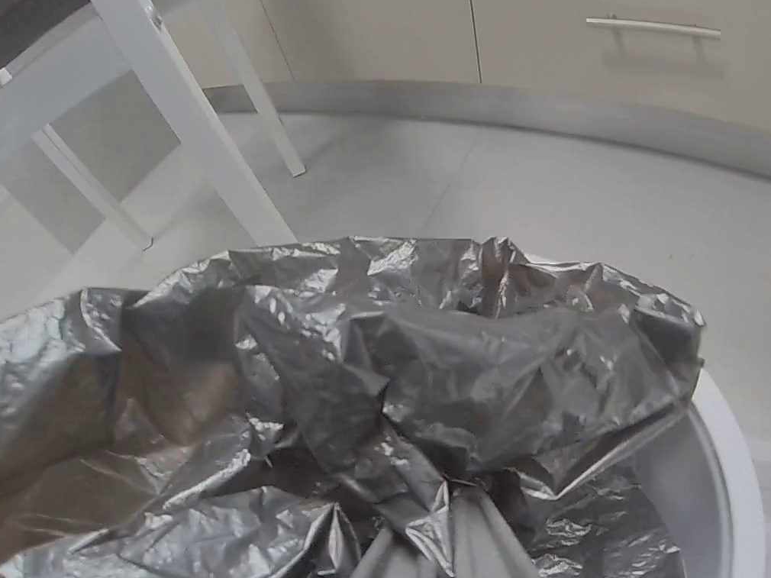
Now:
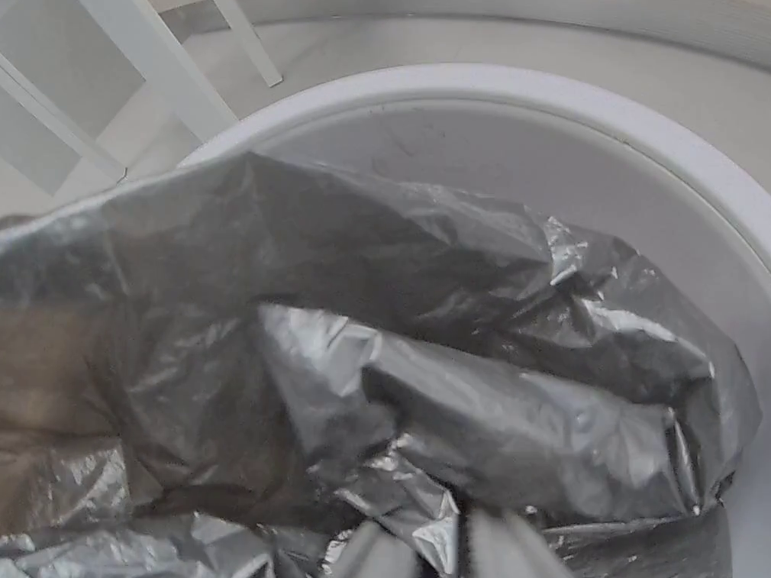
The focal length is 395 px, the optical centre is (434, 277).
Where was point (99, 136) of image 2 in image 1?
[123, 201]
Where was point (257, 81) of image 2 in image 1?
[282, 170]
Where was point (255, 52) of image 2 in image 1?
[281, 141]
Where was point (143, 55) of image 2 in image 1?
[221, 176]
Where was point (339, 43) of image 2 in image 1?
[358, 140]
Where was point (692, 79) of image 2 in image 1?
[671, 185]
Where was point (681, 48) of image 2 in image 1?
[661, 155]
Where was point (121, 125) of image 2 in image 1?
[146, 194]
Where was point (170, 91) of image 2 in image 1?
[239, 206]
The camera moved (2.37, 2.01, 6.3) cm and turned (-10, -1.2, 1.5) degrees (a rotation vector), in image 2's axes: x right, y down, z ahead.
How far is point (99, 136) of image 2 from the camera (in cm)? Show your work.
Same point in image 1: (123, 201)
Lens distortion: too large to triangulate
Depth ≈ 70.3 cm
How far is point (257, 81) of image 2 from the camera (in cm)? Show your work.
Same point in image 1: (282, 170)
Lens distortion: too large to triangulate
Depth ≈ 60.4 cm
